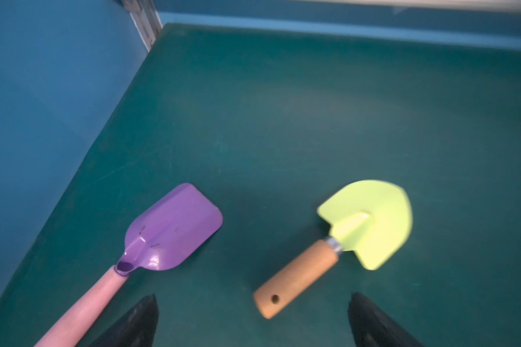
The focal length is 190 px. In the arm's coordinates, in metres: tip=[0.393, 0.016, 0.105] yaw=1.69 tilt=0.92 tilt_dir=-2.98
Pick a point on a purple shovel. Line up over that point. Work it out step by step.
Purple shovel: at (173, 228)
Where the gripper would land: (253, 302)
Offset right in the image ≈ -0.081 m
Offset up in the image ≈ 0.062 m
Image right, in the arm's axes = (cos(yaw), sin(yaw)) = (cos(1.69), sin(1.69)) = (-0.119, 0.993)
Image up, in the arm's axes = (-sin(yaw), cos(yaw)) = (-0.993, -0.119)
Move = offset right · image right + offset up · image up = -0.081 · (-0.119, 0.993) + 0.062 · (-0.993, -0.119) = (-0.052, -0.088) m
Target = tip + move = (0.393, 0.016) + (-0.052, -0.088) = (0.341, -0.072) m
Length of the move = √((-0.052)² + (-0.088)²) = 0.102 m
Lined up to begin with (within 0.02 m)? 0.102 ≥ 0.02, so no
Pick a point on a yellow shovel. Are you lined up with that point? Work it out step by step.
Yellow shovel: at (368, 222)
Where the gripper would land: (253, 302)
Offset right in the image ≈ 0.117 m
Offset up in the image ≈ 0.065 m
Image right, in the arm's axes = (cos(yaw), sin(yaw)) = (cos(1.69), sin(1.69)) = (-0.119, 0.993)
Image up, in the arm's axes = (-sin(yaw), cos(yaw)) = (-0.993, -0.119)
Move = offset right · image right + offset up · image up = 0.117 · (-0.119, 0.993) + 0.065 · (-0.993, -0.119) = (-0.078, 0.108) m
Target = tip + move = (0.393, 0.016) + (-0.078, 0.108) = (0.315, 0.124) m
Length of the move = √((-0.078)² + 0.108²) = 0.133 m
Lined up (within 0.02 m)? 0.133 ≥ 0.02, so no
